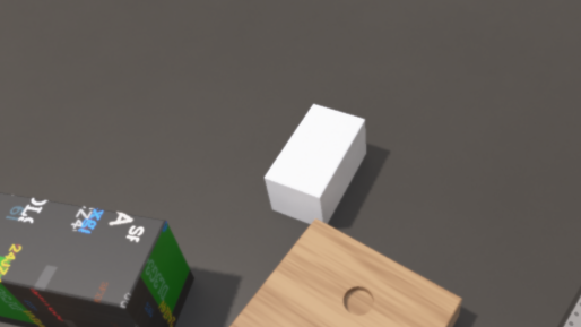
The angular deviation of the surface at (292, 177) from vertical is 90 deg.
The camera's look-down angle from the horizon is 51 deg.
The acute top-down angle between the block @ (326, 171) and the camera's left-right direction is 62 deg.
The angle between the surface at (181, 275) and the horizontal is 90 deg.
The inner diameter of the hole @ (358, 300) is 0.015 m.
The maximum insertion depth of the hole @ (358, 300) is 0.004 m.
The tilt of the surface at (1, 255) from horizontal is 0 deg.
